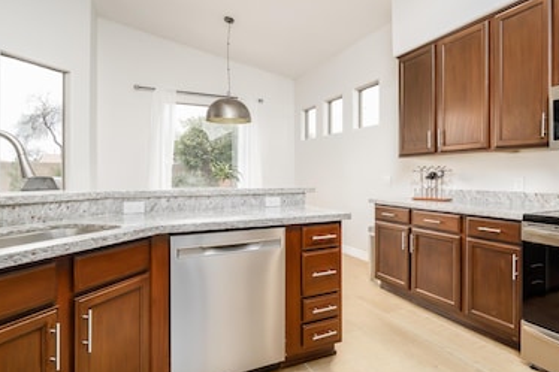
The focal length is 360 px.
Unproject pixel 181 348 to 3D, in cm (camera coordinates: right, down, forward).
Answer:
(-49, 84, 196)

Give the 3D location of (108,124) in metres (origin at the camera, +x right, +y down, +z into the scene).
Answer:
(-2.40, -0.89, 5.52)

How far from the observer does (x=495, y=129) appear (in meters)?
2.63

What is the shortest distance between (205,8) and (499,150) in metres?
3.77

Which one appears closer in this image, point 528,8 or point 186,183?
point 528,8

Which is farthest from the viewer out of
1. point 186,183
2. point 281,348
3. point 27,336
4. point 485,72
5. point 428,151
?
point 186,183

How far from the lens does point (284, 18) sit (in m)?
4.52

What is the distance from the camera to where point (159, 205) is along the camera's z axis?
8.09 feet

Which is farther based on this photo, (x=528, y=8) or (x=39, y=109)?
(x=39, y=109)

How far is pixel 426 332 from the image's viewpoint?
2.65 m

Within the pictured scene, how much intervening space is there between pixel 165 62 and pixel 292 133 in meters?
2.47

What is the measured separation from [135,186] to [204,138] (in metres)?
1.29

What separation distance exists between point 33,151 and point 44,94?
0.57m

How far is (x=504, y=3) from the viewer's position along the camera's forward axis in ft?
8.18

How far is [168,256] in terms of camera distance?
1.92m

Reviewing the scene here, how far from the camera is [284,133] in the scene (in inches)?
272

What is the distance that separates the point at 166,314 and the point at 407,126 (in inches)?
109

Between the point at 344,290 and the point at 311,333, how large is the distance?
4.91 feet

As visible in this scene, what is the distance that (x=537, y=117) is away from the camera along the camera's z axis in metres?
2.33

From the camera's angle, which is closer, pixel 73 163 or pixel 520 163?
pixel 520 163

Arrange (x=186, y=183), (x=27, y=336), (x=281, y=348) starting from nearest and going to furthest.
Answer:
(x=27, y=336)
(x=281, y=348)
(x=186, y=183)

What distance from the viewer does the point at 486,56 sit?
8.69 feet

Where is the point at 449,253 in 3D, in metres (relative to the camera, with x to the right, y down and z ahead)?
(1.34, 0.52, 2.72)
